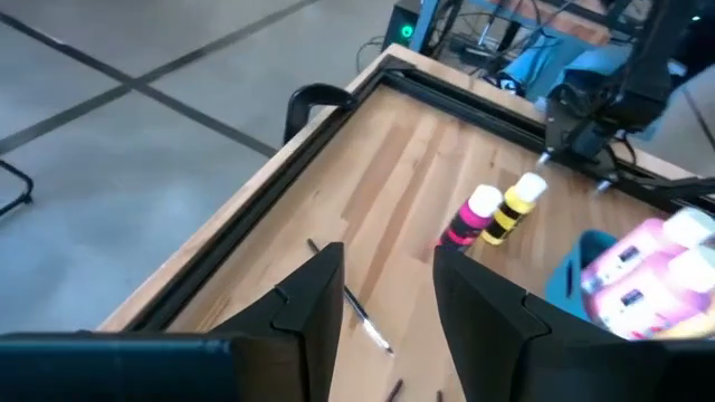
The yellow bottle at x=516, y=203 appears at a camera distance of 40.3 cm.
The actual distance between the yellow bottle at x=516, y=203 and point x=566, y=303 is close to 11.5 cm.
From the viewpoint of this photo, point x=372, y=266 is 38.8 cm away.
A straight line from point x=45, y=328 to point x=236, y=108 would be 122.4 cm long.
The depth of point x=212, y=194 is 145.1 cm.
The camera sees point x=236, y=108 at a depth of 185.8 cm.
